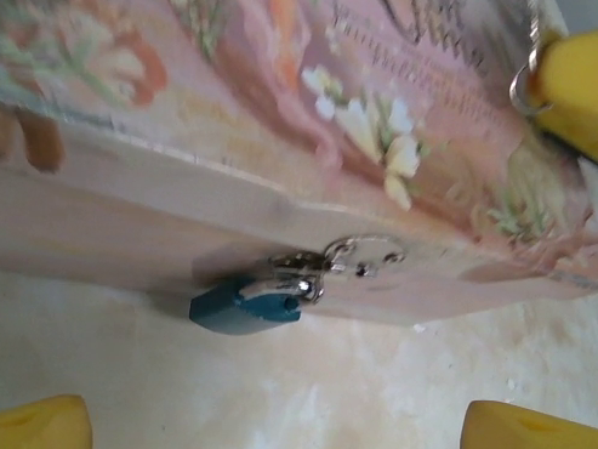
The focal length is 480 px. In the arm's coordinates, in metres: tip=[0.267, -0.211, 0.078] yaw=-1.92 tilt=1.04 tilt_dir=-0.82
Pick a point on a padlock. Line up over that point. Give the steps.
Padlock: pixel (248, 305)
Where the gripper would land: (140, 434)
Error right in the picture ≈ 0.012 m
Error up in the picture ≈ 0.034 m
Picture right, in the arm's axes = (cos(yaw), sin(yaw)) = (cos(-1.92), sin(-1.92)) = (-0.342, -0.940)
Picture up, in the arm's axes = (-sin(yaw), cos(yaw)) = (0.940, -0.342)
Move = error right * picture right + error up * picture up = 0.012 * (-0.342, -0.940) + 0.034 * (0.940, -0.342) = (0.028, -0.023) m
New position = tip + move = (0.267, -0.211) + (0.028, -0.023) = (0.295, -0.234) m
Distance to move = sqrt(0.028^2 + (-0.023)^2) = 0.036 m
Lined up before the move (within 0.02 m)? 0.036 >= 0.02, so no
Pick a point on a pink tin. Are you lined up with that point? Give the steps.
Pink tin: pixel (256, 101)
Where the gripper would land: (140, 434)
Error right in the picture ≈ -0.021 m, ignoring height (the point only appears right of the landing spot because of the viewpoint)
Error up in the picture ≈ 0.055 m
Picture right, in the arm's axes = (cos(yaw), sin(yaw)) = (cos(-1.92), sin(-1.92)) = (-0.342, -0.940)
Picture up, in the arm's axes = (-sin(yaw), cos(yaw)) = (0.940, -0.342)
Move = error right * picture right + error up * picture up = -0.021 * (-0.342, -0.940) + 0.055 * (0.940, -0.342) = (0.059, 0.001) m
New position = tip + move = (0.267, -0.211) + (0.059, 0.001) = (0.326, -0.210) m
Distance to move = sqrt(0.059^2 + 0.001^2) = 0.059 m
Lined up (within 0.02 m)? 0.059 >= 0.02, so no
